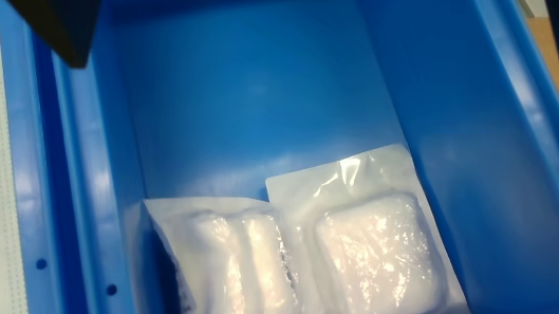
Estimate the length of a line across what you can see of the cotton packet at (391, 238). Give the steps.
Real size ~ 5.8 cm
Edge pixels: (313, 269), (434, 222)
Size in the image = sqrt((434 - 313)**2 + (269 - 222)**2) = 130 px
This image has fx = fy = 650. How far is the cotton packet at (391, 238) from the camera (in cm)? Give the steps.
Distance from the camera = focal length * real size / size in the image = 650 * 5.8 / 130 = 29.0 cm
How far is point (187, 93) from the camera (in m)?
0.331
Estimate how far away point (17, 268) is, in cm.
27.0
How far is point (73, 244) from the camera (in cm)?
18.4
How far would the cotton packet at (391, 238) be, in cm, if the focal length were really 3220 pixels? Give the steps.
Distance from the camera = focal length * real size / size in the image = 3220 * 5.8 / 130 = 143.7 cm
